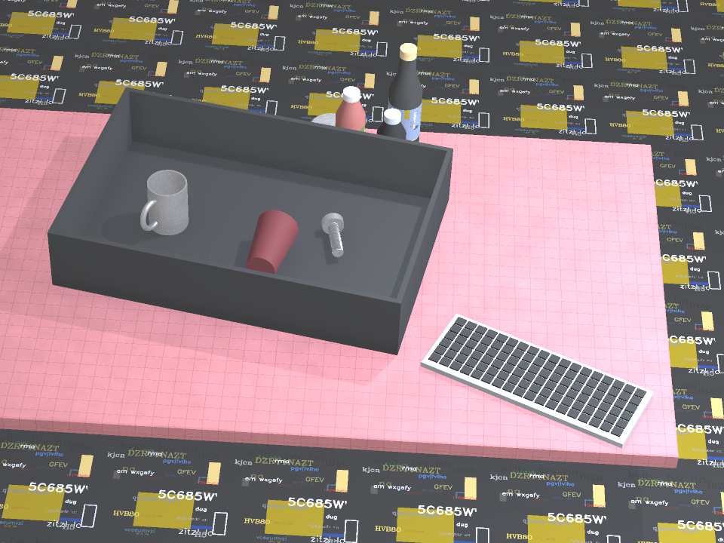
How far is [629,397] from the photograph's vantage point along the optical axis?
3.257m

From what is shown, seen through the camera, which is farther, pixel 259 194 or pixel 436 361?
pixel 259 194

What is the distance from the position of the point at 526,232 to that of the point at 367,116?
4.894 ft

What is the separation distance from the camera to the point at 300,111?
4992 mm

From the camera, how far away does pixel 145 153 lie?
3.669 metres

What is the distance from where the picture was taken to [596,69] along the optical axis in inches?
203.10

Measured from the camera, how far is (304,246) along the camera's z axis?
3.505 m

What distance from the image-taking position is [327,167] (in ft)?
11.872

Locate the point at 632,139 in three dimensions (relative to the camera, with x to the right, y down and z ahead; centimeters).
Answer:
(66.3, -32.5, 496.2)

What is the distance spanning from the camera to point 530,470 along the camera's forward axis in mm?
4179

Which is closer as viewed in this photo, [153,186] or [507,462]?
[153,186]

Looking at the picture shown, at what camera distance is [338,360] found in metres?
3.317

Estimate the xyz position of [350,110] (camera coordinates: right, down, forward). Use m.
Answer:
(-0.021, -0.283, 3.560)

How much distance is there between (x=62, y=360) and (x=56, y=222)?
23.4cm

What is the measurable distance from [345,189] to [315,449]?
781 millimetres

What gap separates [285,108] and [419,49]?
422 mm

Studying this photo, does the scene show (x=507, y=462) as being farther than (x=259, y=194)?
Yes
